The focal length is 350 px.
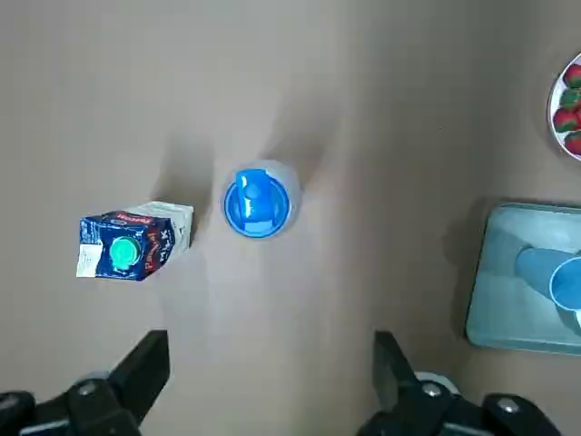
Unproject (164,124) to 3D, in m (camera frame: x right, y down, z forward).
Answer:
(-0.203, -0.157, 0.560)

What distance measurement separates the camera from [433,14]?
0.530m

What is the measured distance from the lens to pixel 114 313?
616 mm

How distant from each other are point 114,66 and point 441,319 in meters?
0.682

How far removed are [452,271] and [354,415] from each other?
32.0cm

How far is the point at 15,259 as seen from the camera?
0.600 m

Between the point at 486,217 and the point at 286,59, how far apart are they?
0.413 metres

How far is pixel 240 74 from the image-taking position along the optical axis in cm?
54.6

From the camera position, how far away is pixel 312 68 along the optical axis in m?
0.545

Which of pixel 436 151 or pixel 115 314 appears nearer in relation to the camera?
pixel 436 151

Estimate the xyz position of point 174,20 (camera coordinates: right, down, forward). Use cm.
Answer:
(-17.9, -31.0, 53.4)

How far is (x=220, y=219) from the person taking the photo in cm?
58.6

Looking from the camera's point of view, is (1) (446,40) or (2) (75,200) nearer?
(1) (446,40)

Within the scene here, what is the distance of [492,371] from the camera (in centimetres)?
63.0

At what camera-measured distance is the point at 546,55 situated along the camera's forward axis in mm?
539

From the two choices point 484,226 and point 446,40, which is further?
point 484,226

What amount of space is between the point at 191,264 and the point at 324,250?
0.748 ft
